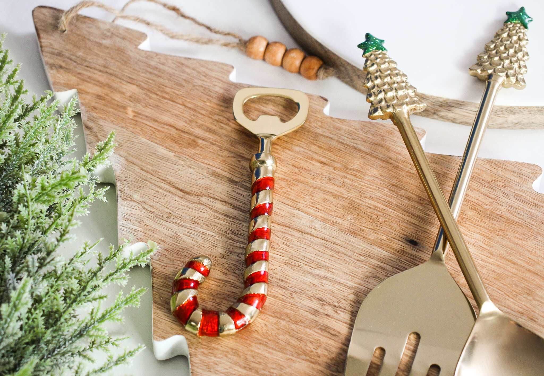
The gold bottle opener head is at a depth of 396 mm.
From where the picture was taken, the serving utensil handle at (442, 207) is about 341 mm away.
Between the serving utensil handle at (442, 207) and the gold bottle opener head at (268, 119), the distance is 135 mm.
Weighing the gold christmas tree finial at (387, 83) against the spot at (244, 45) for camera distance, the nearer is the gold christmas tree finial at (387, 83).
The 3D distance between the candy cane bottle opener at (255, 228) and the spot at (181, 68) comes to 158 mm.
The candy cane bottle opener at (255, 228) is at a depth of 347 mm.
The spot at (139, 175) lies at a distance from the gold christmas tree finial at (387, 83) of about 182 mm.
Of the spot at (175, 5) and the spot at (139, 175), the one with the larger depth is the spot at (175, 5).
